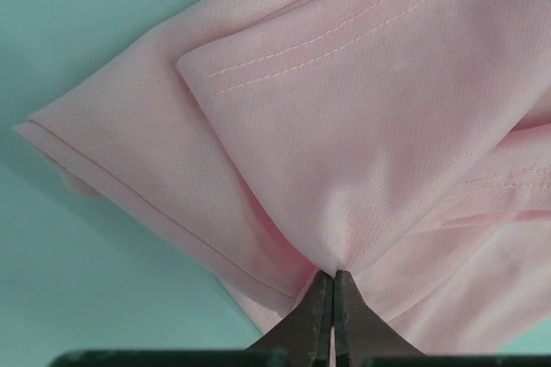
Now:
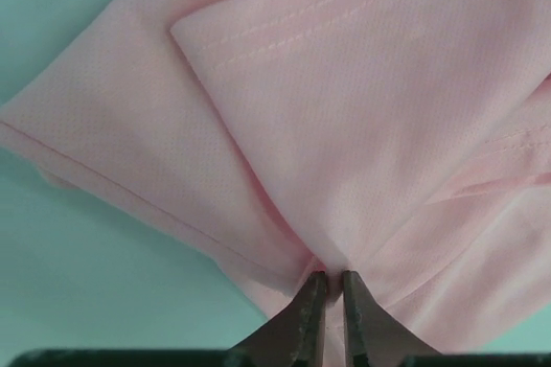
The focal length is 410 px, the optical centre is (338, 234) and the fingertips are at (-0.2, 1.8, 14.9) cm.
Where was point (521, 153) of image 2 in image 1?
[504, 191]
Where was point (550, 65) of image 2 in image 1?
[529, 101]
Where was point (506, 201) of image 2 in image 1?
[489, 234]
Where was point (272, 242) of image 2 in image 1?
[267, 257]
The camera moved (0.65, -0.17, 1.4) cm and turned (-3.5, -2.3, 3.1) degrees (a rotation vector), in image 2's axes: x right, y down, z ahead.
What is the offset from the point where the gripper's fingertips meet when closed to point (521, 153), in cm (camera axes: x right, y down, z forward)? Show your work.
Same point in image 1: (504, 191)
Lens distortion: small
Corrected for the turn = (504, 191) rotated by (3.5, 2.3, -3.1) degrees = (522, 155)
Parallax in y = 155 - 153 = 2 px, too small to triangulate
Estimated depth ≈ 17.3 cm
Right of the camera = (x - centre x) × depth / focal length = (521 - 338) × 17.3 / 410 = 7.7 cm
Down from the camera = (y - centre y) × depth / focal length = (153 - 234) × 17.3 / 410 = -3.4 cm
From the fingertips = (right, down, depth) - fingertips = (7.7, -3.4, 17.3) - (-0.2, 1.8, 14.9) = (7.9, -5.2, 2.4) cm
Is that point where the fingertips would close? no
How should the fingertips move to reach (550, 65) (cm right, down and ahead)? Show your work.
Same point in image 1: (529, 101)
Lens distortion: small
Corrected for the turn = (529, 101) rotated by (3.5, 2.3, -3.1) degrees = (546, 59)
Parallax in y = 59 - 65 = -6 px, too small to triangulate
Estimated depth ≈ 14.2 cm
Right of the camera = (x - centre x) × depth / focal length = (550 - 338) × 14.2 / 410 = 7.3 cm
Down from the camera = (y - centre y) × depth / focal length = (65 - 234) × 14.2 / 410 = -5.9 cm
From the fingertips = (right, down, depth) - fingertips = (7.3, -5.9, 14.2) - (-0.2, 1.8, 14.9) = (7.5, -7.7, -0.7) cm
Is that point where the fingertips would close? no
